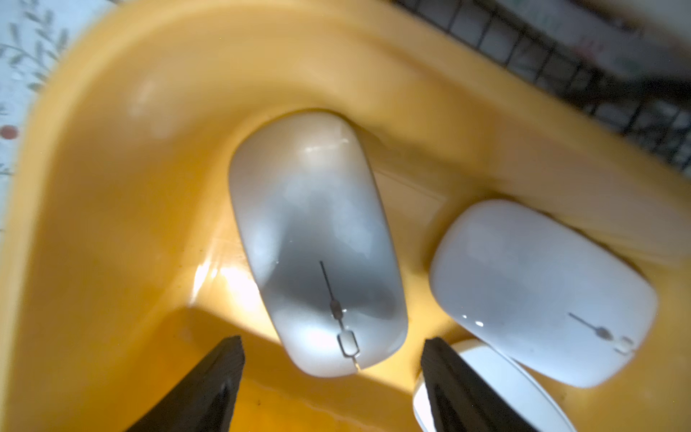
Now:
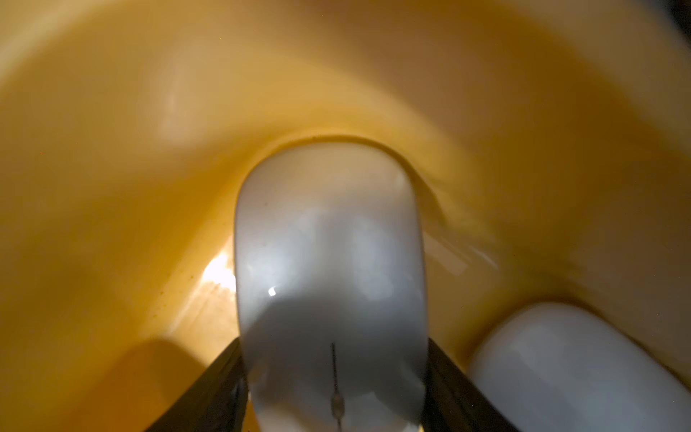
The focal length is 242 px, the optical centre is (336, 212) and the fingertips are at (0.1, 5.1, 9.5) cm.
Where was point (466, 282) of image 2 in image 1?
[419, 209]
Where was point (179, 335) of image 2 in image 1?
[202, 301]
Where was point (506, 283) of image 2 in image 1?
[448, 199]
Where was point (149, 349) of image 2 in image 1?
[181, 315]
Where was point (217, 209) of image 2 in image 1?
[207, 190]
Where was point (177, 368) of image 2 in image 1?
[207, 327]
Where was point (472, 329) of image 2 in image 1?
[428, 240]
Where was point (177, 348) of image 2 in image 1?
[204, 312]
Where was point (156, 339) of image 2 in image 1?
[184, 307]
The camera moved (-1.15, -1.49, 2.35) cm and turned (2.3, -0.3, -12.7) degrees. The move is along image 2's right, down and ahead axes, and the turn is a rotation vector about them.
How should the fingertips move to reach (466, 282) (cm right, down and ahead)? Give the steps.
Match in image 1: (419, 209)
Lens distortion: small
Without the rotation = (419, 209) rotated by (-2.3, 0.3, 12.7) degrees = (418, 237)
Disparity in x = 418 - 466 = -48 px
Pixels from centre = 418 - 336 = 82 px
Depth = (focal length · move right - pixels from centre · move ahead) / disparity = (242 · (-1.15) - 82 · 2.35) / (-48) = (-278.3 - 192.7) / (-48) = -471 / (-48) = 9.8 cm
Right of the camera ≈ 5.3 cm
Down from the camera ≈ 2.6 cm
From the fingertips = (right, down, depth) - fingertips = (5.3, 2.6, 9.8) - (0.1, 5.1, 9.5) = (5.2, -2.5, 0.3) cm
Between the fingers? no
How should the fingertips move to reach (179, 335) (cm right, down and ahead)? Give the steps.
Match in image 1: (202, 301)
Lens distortion: small
Without the rotation = (202, 301) rotated by (-2.3, 0.3, 12.7) degrees = (184, 280)
Disparity in y = 280 - 335 = -55 px
Pixels from centre = 280 - 212 = 68 px
Depth = (focal length · move down - pixels from centre · move ahead) / disparity = (242 · (-1.49) - 68 · 2.35) / (-55) = (-360.58 - 159.8) / (-55) = -520.38 / (-55) = 9.5 cm
Right of the camera ≈ -6.1 cm
Down from the camera ≈ 4.5 cm
From the fingertips = (right, down, depth) - fingertips = (-6.1, 4.5, 9.5) - (0.1, 5.1, 9.5) = (-6.2, -0.6, 0.0) cm
Between the fingers? no
